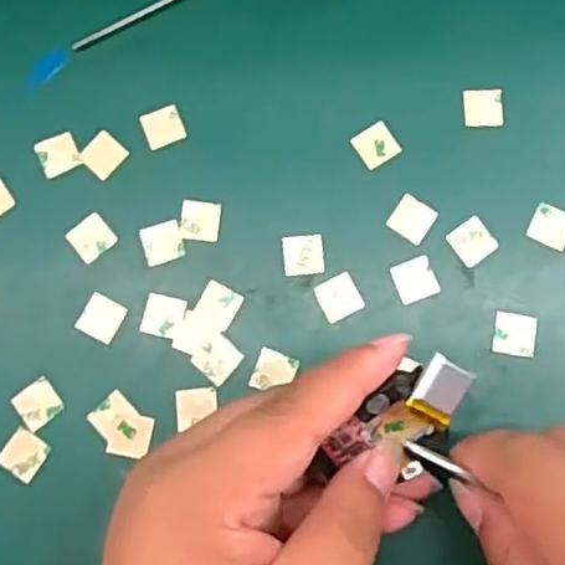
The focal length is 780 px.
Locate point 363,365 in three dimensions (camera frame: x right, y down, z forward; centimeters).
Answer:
(2.6, 2.6, 25.1)

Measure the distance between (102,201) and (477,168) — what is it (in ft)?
0.502

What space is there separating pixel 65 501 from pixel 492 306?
17.8cm

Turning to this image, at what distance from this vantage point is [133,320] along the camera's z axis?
0.311 m

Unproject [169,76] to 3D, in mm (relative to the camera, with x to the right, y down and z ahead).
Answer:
(-48, -87, 322)

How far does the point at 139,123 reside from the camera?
319 mm

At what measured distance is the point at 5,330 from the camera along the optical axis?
31.6 centimetres

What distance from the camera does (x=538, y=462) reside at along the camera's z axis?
23.1 cm

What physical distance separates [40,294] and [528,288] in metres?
0.193

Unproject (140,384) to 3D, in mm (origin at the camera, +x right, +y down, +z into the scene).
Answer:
(-54, 38, 310)

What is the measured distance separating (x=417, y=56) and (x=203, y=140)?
0.318 feet

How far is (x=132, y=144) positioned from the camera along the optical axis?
31.9cm

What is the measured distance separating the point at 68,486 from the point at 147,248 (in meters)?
0.093

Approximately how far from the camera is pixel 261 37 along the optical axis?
32.2 cm

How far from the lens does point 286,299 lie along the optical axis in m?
0.310

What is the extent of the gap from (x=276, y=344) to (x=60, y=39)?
0.158m

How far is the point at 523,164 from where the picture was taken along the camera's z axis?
31.1cm

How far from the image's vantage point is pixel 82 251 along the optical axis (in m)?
0.315
